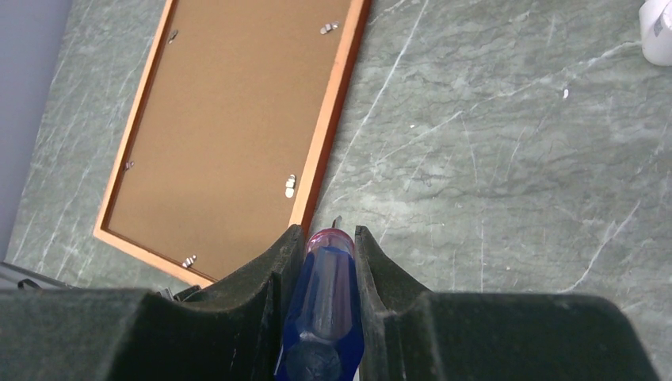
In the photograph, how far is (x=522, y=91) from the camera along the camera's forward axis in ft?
0.976

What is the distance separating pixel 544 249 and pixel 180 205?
0.401 meters

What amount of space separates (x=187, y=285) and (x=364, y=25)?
369 mm

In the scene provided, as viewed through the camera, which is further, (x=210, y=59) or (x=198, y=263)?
(x=210, y=59)

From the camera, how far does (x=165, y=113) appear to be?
47.9 cm

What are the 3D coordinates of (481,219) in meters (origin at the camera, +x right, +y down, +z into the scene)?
(0.119, 0.026, 0.294)

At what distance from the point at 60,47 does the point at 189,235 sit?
0.550m

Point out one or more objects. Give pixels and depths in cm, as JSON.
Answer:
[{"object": "blue-handled screwdriver", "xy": [325, 302], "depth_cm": 10.1}]

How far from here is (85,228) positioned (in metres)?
0.529

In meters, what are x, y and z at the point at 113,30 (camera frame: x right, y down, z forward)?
(-0.399, -0.276, 0.593)

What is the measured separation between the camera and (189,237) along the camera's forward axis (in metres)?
0.419

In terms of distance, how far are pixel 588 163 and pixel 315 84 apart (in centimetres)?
26.7

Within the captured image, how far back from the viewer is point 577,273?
0.259m

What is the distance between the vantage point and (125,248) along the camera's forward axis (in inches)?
18.81

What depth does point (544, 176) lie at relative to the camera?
0.280 meters

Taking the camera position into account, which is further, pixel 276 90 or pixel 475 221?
pixel 276 90

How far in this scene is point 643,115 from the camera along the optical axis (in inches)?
10.18

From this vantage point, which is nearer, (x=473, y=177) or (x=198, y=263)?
(x=473, y=177)
